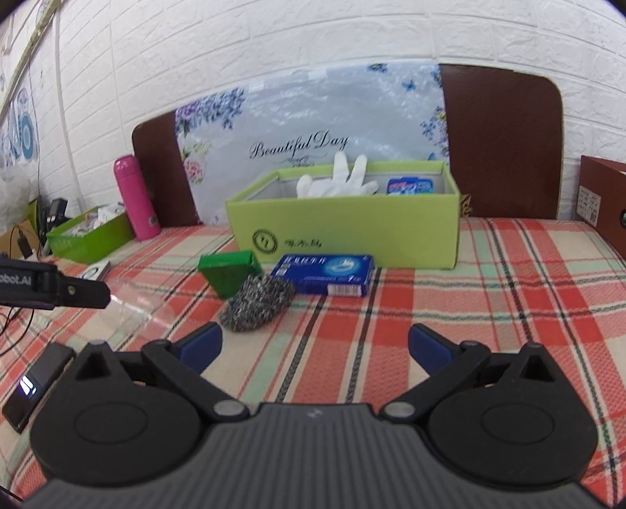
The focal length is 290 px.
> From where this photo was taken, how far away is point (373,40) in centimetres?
35.6 centimeters
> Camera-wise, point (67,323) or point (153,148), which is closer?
Point (67,323)
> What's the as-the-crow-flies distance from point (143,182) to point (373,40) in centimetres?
53.3 centimeters
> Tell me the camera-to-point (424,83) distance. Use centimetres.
35.0 centimeters
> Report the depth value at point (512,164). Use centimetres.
36.0 centimeters
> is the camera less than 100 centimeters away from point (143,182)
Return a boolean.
True
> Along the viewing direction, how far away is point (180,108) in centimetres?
48.0 centimeters
